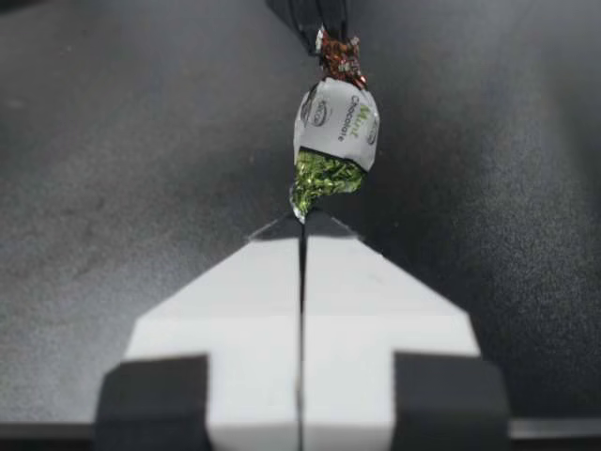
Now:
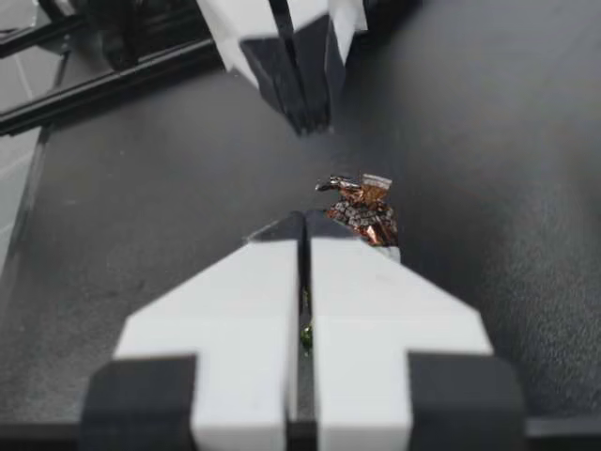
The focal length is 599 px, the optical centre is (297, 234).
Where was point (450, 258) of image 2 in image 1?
[428, 188]
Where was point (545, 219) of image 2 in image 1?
[526, 149]
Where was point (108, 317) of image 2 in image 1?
[67, 236]
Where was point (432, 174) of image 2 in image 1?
[412, 93]
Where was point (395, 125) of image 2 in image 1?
[374, 34]
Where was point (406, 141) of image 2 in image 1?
[385, 53]
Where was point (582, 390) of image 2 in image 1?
[552, 327]
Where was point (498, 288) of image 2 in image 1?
[476, 222]
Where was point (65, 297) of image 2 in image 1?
[17, 213]
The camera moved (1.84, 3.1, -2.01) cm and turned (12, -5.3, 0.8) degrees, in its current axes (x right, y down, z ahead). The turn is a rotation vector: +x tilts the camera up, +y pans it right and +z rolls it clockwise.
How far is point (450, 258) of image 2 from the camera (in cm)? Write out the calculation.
Match in image 1: (428, 188)
Lens distortion: small
With the camera's turn undone = (428, 188) rotated by (-12, 5.3, -0.8) degrees = (489, 312)
Disparity in y = 312 - 258 = 54 px
Pixels from centre = 312 - 234 = 78 px
Depth = (focal length * move down - pixels from centre * move ahead) / disparity = (599 * 3.1 - 78 * (-2.01)) / 54 = (1856.9 - (-156.78)) / 54 = 2013.68 / 54 = 37.3 cm
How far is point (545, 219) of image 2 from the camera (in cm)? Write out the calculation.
Match in image 1: (526, 149)
Lens distortion: small
With the camera's turn undone = (526, 149) rotated by (-12, 5.3, -0.8) degrees = (590, 271)
Disparity in y = 271 - 219 = 52 px
Pixels from centre = 271 - 234 = 37 px
Depth = (focal length * move down - pixels from centre * move ahead) / disparity = (599 * 3.1 - 37 * (-2.01)) / 52 = (1856.9 - (-74.37)) / 52 = 1931.27 / 52 = 37.1 cm
